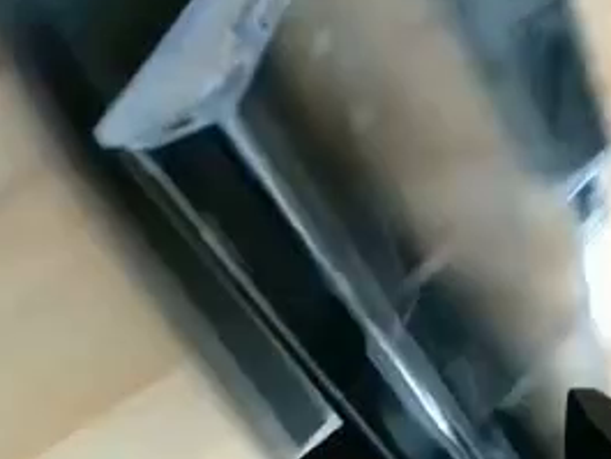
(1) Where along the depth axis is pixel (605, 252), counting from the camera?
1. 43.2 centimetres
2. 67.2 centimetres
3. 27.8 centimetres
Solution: 3
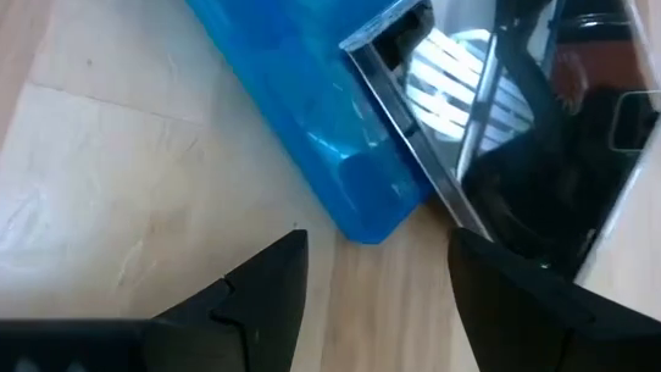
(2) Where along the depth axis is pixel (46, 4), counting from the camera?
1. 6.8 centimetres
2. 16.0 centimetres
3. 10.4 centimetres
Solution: 3
